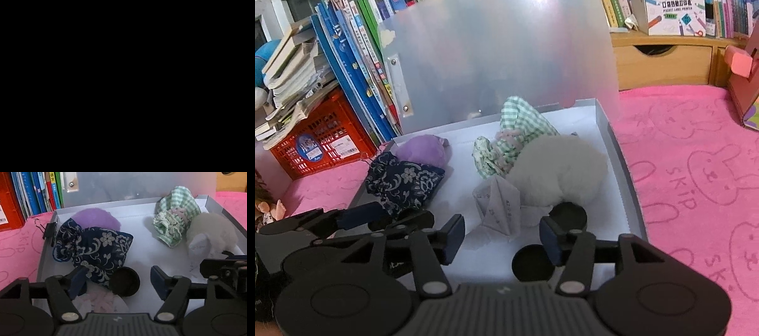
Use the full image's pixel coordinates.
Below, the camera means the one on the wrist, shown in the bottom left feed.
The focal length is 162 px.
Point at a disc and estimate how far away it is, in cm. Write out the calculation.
Location: (124, 281)
Endpoints: (111, 275), (138, 289)
Apparent size = sqrt((138 - 111)**2 + (289 - 275)**2) = 30 px
Actual size ~ 3.3 cm
Distance = focal length * actual size / apparent size = 162 * 3.3 / 30 = 17.8 cm
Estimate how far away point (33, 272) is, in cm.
19.8
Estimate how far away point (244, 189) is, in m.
0.379
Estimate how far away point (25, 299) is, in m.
0.066
